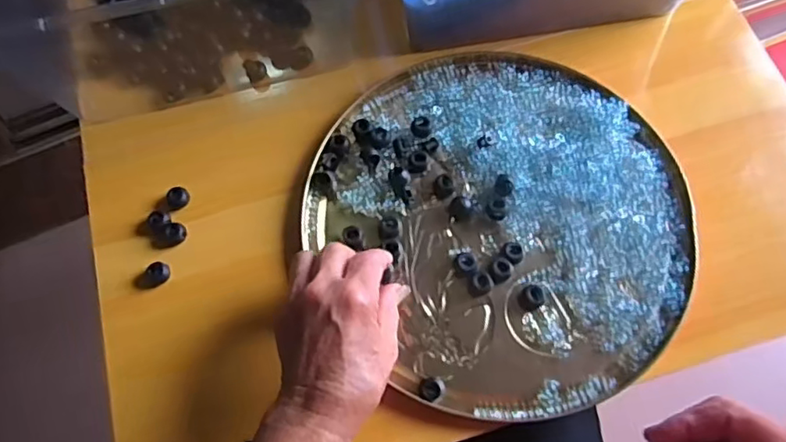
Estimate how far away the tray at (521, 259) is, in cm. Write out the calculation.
Opposite edges: (300, 236), (696, 236)
Actual span ≈ 31.2 cm
Span in the image = 696 − 300 = 396 px
Focal length ≈ 590 px
Distance from the camera = focal length × actual span / span in the image = 590 × 31.2 / 396 = 46.5 cm
